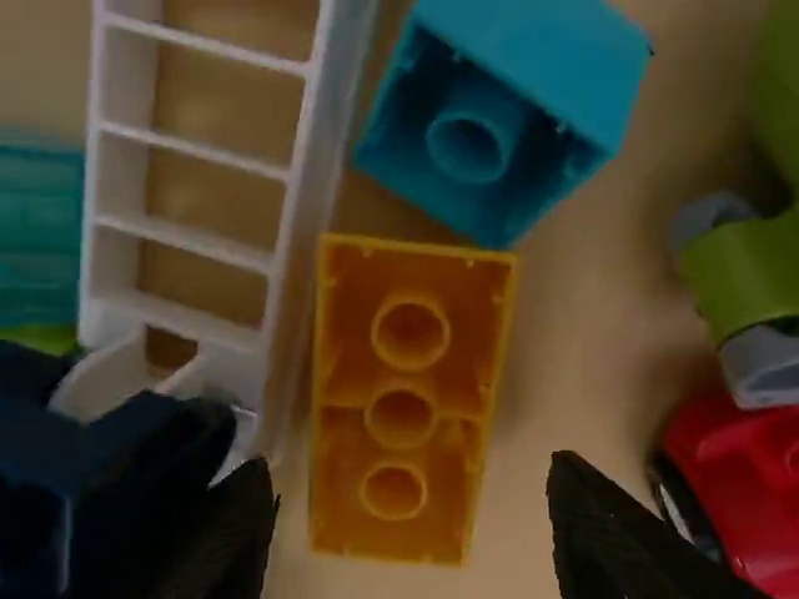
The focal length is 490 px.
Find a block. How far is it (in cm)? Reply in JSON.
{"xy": [415, 315], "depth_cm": 8.8}
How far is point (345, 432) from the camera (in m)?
0.09
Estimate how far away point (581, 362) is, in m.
0.11
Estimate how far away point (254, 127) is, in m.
0.10
